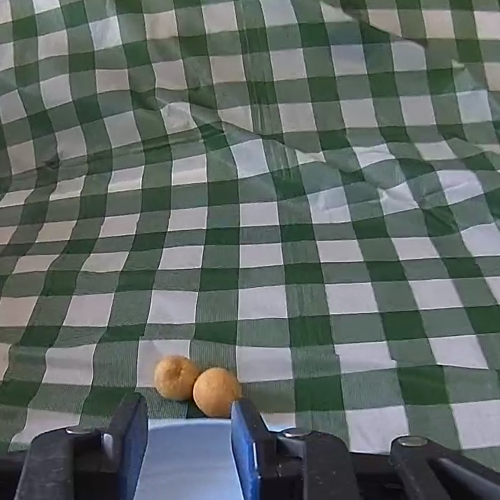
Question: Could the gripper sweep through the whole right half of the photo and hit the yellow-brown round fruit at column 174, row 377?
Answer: no

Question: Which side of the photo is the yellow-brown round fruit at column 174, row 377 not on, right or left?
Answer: right

